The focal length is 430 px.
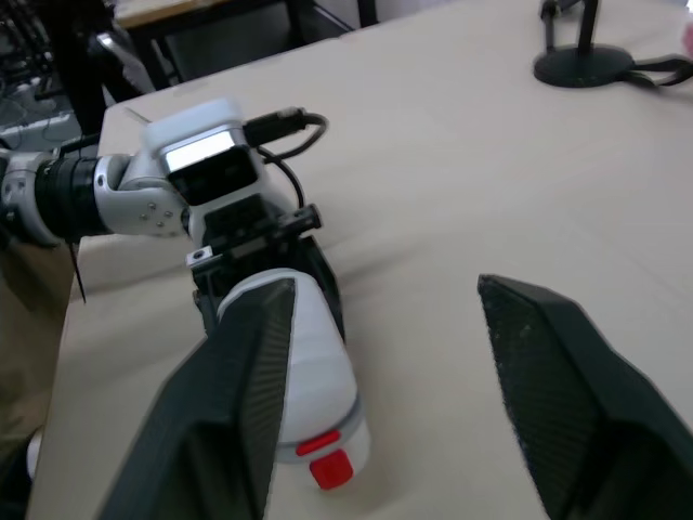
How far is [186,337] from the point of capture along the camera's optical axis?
0.974 ft

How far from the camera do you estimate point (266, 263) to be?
23.2 cm

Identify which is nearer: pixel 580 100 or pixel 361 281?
pixel 361 281

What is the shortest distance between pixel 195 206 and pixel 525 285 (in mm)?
183

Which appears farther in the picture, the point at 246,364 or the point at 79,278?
the point at 79,278

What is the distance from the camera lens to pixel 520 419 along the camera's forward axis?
8.0 cm

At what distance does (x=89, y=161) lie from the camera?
0.30m

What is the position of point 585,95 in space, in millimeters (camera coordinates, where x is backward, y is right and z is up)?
(-448, 252, 175)

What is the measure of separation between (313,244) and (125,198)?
0.483 feet

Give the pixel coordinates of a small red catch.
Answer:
[324, 460]

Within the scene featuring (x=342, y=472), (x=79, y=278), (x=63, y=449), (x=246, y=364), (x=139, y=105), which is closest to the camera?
(x=246, y=364)

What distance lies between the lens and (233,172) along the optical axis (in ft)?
0.70

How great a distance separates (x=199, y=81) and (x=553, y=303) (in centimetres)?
69.4

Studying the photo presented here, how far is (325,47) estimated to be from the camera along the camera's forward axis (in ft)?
2.10

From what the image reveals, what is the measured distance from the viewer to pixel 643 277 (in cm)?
25.5

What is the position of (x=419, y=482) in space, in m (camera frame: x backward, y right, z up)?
(-0.188, 0.031, -0.100)

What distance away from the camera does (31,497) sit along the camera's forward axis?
229 mm
